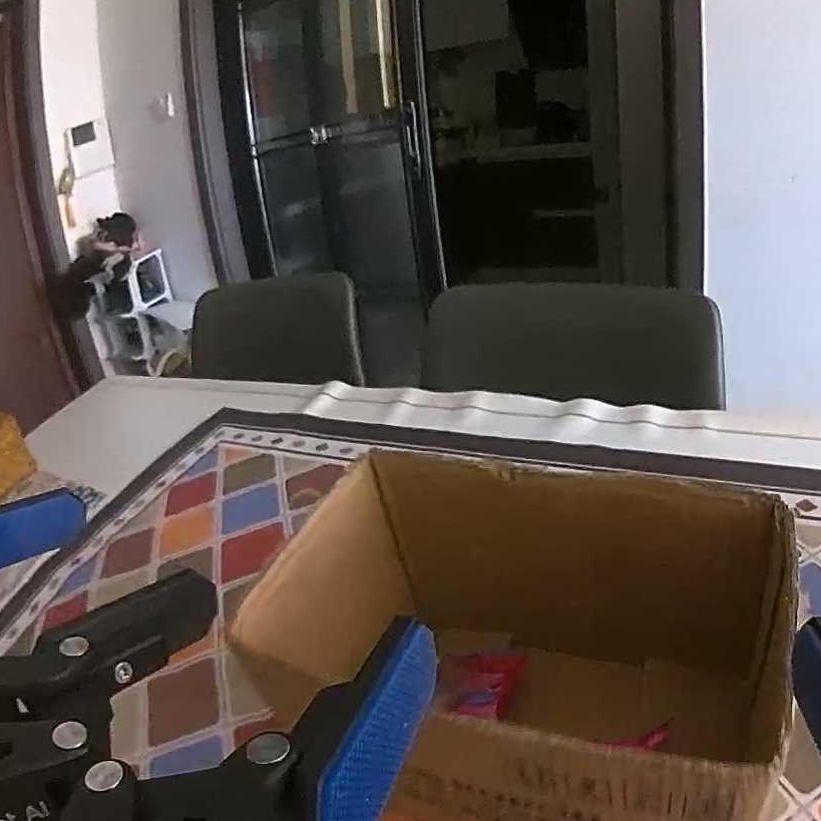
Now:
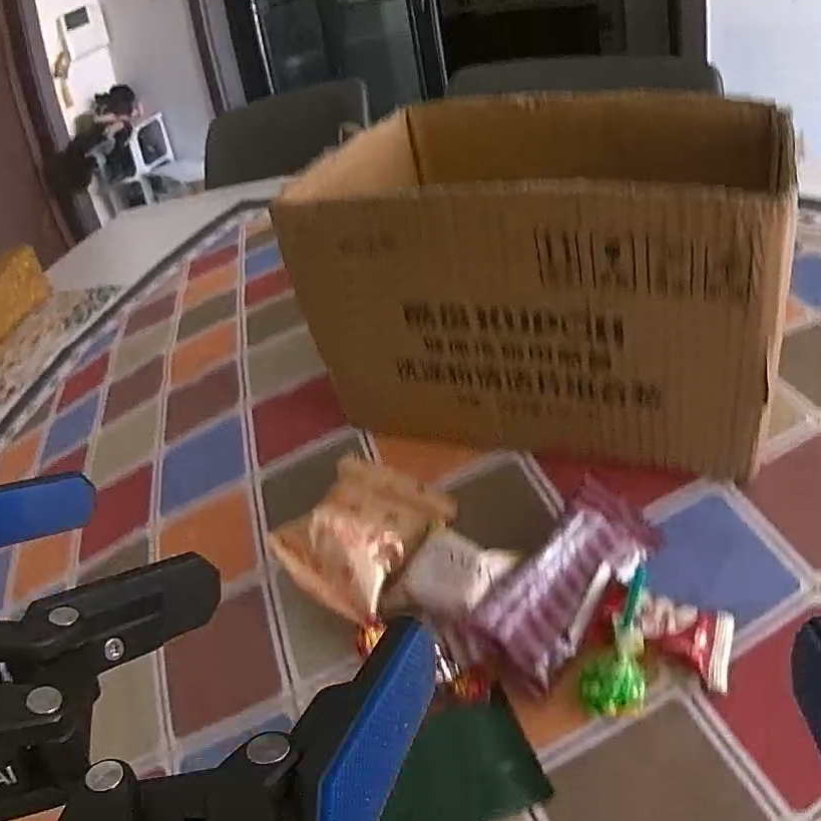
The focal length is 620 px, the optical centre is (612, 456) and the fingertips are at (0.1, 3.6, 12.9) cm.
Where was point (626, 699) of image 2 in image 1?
out of view
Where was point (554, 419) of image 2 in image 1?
out of view
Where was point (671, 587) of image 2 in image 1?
out of view
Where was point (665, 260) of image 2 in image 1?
[643, 795]
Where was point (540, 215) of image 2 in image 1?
[512, 749]
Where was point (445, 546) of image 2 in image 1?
out of view
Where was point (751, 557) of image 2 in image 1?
out of view
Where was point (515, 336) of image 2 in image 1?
[491, 801]
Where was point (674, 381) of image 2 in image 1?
out of view
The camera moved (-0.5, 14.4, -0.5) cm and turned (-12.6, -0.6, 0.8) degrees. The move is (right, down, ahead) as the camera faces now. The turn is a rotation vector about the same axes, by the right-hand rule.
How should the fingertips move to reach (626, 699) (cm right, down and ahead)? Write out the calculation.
Same point in image 1: out of view, so can't triangulate
Depth by eye ≈ 21.1 cm
Right of the camera ≈ 0.5 cm
Down from the camera ≈ 8.7 cm
Offset = (right, down, depth) - fingertips = (0.5, 8.7, 21.1) - (0.1, 3.6, 12.9) = (0.4, 5.1, 8.2) cm
Would the fingertips close on that exact spot? no
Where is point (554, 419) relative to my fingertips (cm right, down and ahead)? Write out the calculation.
Same point in image 1: out of view, so can't triangulate
Depth by eye ≈ 29.5 cm
Right of the camera = (x - centre x) × depth / focal length = (554 - 612) × 29.5 / 620 = -2.8 cm
Down from the camera = (y - centre y) × depth / focal length = (419 - 456) × 29.5 / 620 = -1.8 cm
Offset = (right, down, depth) - fingertips = (-2.8, -1.8, 29.5) - (0.1, 3.6, 12.9) = (-2.9, -5.4, 16.6) cm
Would the fingertips close on that exact spot? no
